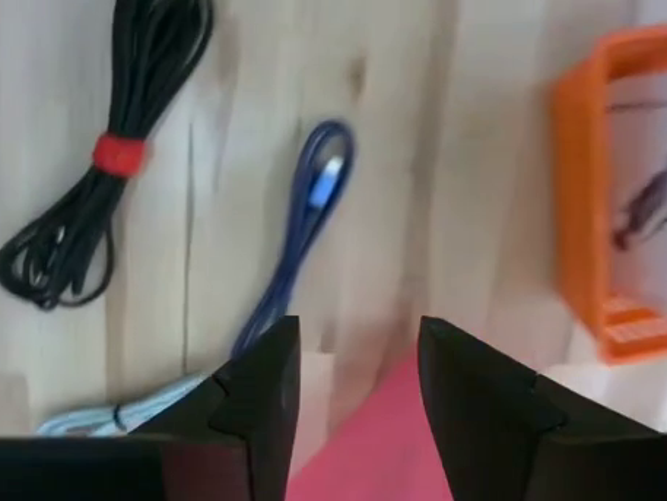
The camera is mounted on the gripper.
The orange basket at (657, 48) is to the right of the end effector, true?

yep

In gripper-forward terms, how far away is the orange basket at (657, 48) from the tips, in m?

0.124 meters

